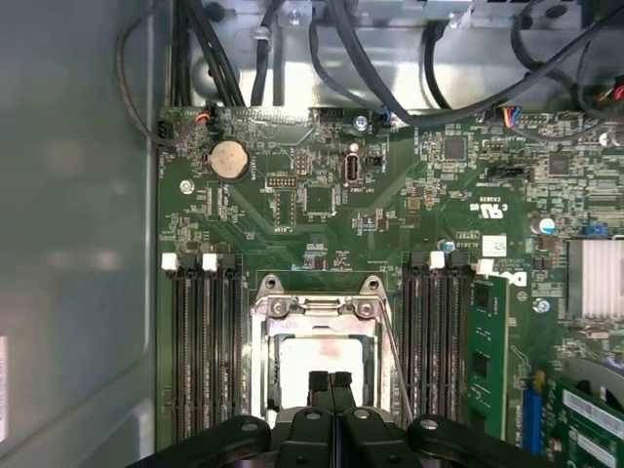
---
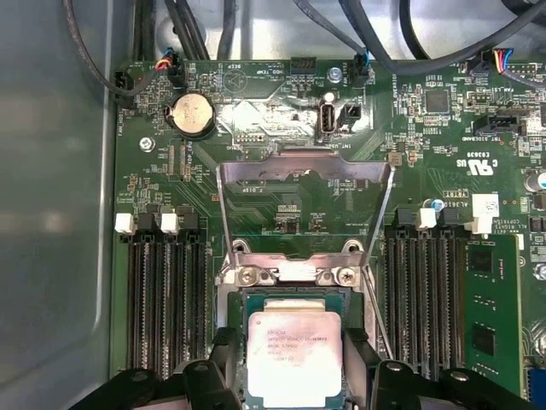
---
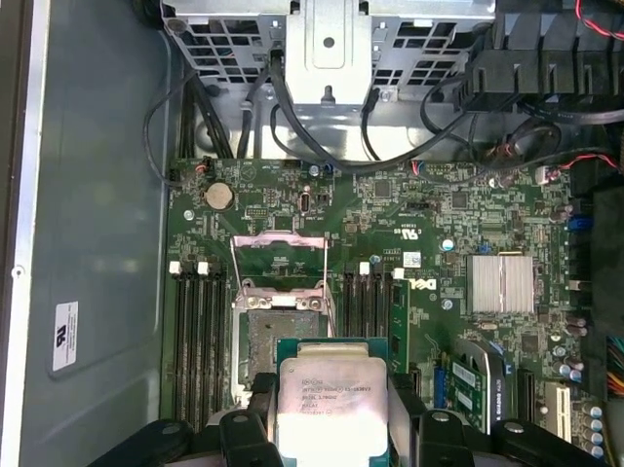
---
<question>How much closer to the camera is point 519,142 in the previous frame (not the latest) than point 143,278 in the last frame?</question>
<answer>9.4 cm</answer>
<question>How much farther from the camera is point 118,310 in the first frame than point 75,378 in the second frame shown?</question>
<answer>3.6 cm</answer>
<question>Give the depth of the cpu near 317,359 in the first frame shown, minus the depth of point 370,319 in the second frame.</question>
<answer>4.2 cm</answer>
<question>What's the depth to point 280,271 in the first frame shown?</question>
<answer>21.1 cm</answer>
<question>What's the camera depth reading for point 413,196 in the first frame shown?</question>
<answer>20.9 cm</answer>
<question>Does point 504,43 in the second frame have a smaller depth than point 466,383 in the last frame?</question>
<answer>yes</answer>
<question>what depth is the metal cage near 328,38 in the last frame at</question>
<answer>21.6 cm</answer>
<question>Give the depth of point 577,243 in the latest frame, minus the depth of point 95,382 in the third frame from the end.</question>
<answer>12.4 cm</answer>
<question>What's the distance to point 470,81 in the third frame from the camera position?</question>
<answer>22.5 cm</answer>
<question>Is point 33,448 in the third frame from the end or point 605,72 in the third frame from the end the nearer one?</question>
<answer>point 33,448 in the third frame from the end</answer>
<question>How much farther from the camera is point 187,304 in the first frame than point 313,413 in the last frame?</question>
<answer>6.5 cm</answer>
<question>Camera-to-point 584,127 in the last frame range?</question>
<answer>28.0 cm</answer>
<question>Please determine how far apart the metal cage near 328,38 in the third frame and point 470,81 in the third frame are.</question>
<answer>8.6 cm</answer>
